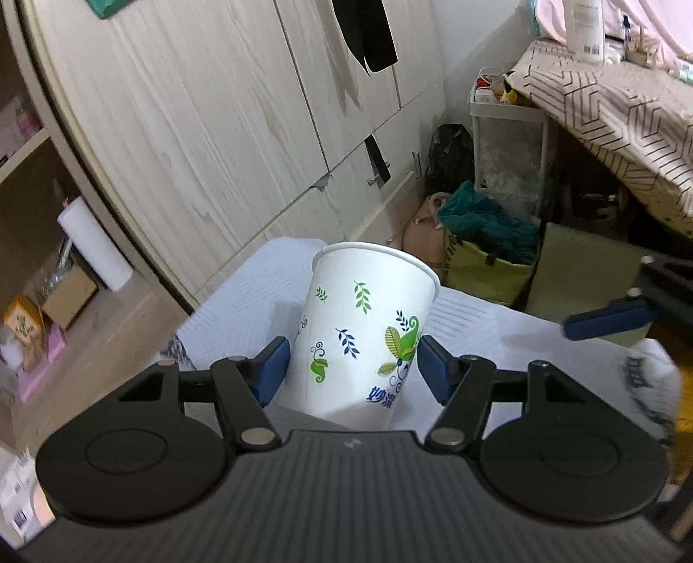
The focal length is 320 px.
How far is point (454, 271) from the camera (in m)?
0.89
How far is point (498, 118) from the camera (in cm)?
73.1
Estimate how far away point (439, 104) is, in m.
1.08
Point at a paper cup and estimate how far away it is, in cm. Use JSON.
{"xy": [371, 296], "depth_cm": 13.8}
